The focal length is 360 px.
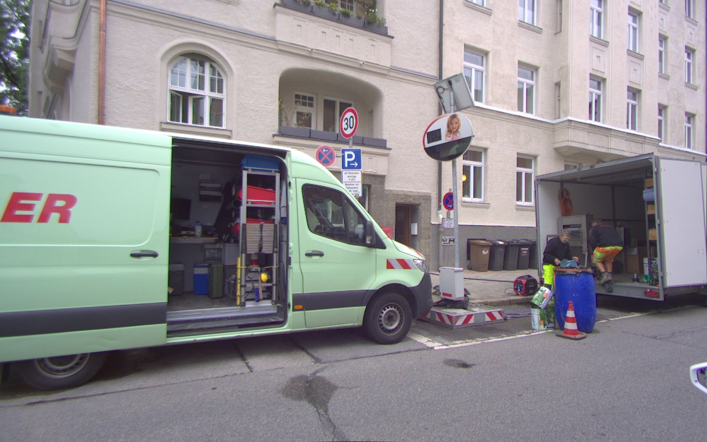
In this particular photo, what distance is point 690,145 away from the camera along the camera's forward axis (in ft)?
68.2

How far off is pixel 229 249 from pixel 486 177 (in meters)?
11.1

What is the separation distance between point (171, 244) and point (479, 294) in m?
6.45

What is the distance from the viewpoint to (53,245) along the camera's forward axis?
3.38 m

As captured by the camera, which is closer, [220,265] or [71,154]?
[71,154]

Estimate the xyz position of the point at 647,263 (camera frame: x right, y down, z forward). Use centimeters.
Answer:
(599, 79, 745)

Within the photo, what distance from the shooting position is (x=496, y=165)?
46.2 feet

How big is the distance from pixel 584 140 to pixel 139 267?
17.3m

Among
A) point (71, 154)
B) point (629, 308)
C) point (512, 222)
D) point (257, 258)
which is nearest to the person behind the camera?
point (71, 154)

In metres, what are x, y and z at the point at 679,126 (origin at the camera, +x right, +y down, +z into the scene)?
(18.01, -5.21, 20.17)

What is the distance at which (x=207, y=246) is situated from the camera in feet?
18.5

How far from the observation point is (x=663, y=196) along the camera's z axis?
257 inches

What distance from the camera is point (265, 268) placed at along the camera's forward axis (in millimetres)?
4987

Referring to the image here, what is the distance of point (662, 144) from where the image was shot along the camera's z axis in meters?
19.1

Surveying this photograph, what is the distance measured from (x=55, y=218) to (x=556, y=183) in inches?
385

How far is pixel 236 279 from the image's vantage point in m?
4.57

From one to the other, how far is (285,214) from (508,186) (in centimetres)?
1209

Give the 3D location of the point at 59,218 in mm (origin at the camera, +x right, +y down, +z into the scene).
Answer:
(-2811, -49, 3431)

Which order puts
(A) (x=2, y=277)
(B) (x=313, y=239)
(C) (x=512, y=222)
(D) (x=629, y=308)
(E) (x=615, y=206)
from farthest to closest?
(C) (x=512, y=222) → (E) (x=615, y=206) → (D) (x=629, y=308) → (B) (x=313, y=239) → (A) (x=2, y=277)

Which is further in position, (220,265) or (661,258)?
(661,258)

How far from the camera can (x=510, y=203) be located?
14375 mm

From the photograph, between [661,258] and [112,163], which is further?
[661,258]

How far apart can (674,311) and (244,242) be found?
786cm
